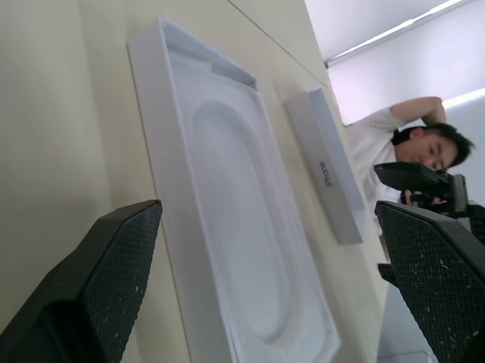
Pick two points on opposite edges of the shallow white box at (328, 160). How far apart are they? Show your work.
Real span ≈ 19.3 cm
Edge pixels: (302, 93), (360, 242)
Apparent span = √((360 - 302)² + (242 - 93)²) = 160 px
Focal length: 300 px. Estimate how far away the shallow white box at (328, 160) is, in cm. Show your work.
Distance from the camera = focal length · real span / apparent span = 300 · 19.3 / 160 = 36.2 cm
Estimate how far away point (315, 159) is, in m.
0.358
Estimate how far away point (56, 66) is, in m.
0.111
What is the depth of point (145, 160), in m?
0.134
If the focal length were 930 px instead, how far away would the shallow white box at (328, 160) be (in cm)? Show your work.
Distance from the camera = focal length · real span / apparent span = 930 · 19.3 / 160 = 112.2 cm
